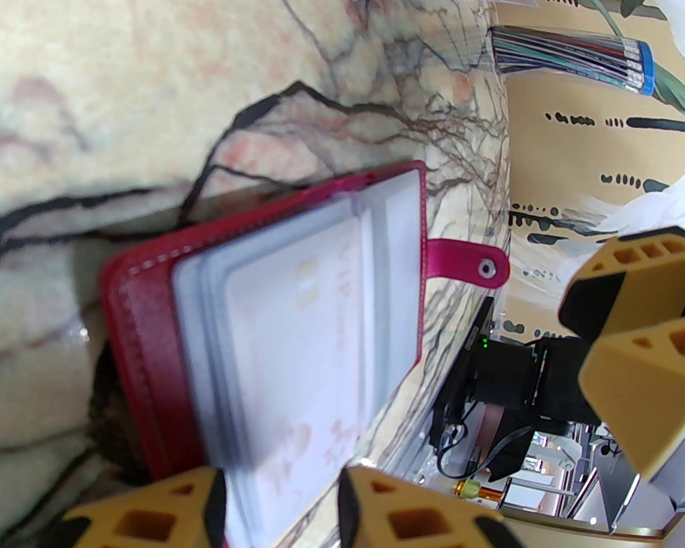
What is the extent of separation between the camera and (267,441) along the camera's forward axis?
9.7 centimetres

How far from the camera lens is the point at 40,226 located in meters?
0.05

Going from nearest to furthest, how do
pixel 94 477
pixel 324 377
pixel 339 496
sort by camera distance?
pixel 94 477, pixel 339 496, pixel 324 377

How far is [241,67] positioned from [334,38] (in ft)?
0.15

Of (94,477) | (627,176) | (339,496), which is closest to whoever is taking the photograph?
(94,477)

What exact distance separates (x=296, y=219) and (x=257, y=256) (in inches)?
0.64

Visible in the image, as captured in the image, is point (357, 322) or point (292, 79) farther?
point (357, 322)

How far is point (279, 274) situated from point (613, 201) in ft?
2.07

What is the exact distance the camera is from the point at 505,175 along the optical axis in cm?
50.1

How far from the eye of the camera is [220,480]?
81 millimetres

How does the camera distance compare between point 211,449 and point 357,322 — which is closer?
point 211,449

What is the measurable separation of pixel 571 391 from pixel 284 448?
11.93 inches

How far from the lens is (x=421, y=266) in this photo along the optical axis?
0.624 feet

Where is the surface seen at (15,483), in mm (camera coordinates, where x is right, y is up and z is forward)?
(-55, -38, 48)

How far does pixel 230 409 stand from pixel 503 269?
0.15 m

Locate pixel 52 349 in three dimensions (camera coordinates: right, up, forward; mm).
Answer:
(-47, -13, 56)

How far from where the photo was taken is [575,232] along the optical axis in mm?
580

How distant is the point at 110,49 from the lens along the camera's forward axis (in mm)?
56

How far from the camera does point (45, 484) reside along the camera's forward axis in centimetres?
5.4

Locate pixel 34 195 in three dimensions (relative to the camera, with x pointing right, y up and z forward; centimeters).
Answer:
(-4.6, 1.2, 5.0)

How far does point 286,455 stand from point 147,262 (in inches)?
2.73

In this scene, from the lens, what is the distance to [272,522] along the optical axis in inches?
4.15

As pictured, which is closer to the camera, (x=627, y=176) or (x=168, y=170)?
(x=168, y=170)
